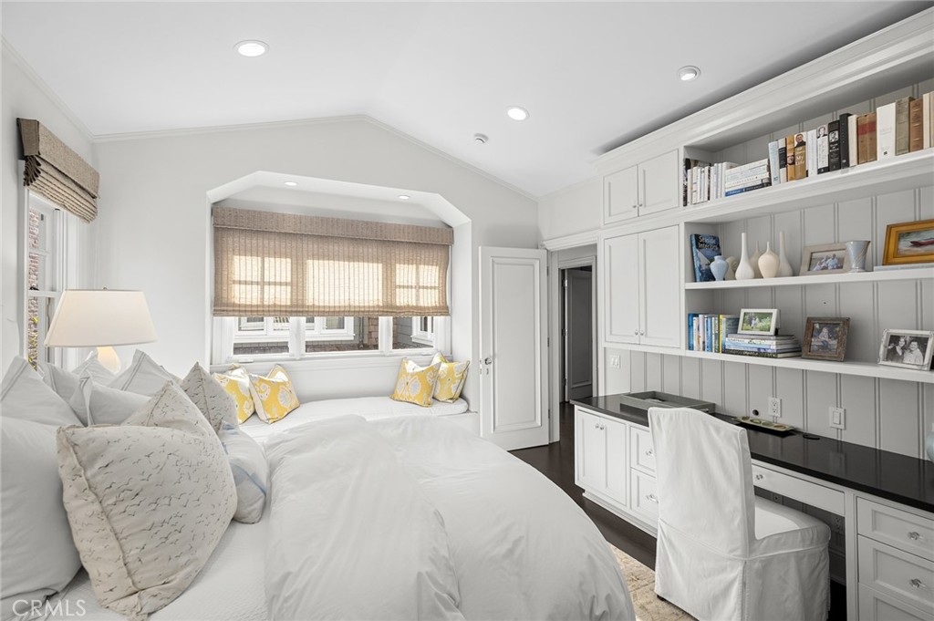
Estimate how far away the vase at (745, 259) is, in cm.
253.8
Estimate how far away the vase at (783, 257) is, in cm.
246.2
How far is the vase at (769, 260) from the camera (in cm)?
236.8
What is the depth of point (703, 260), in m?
2.741
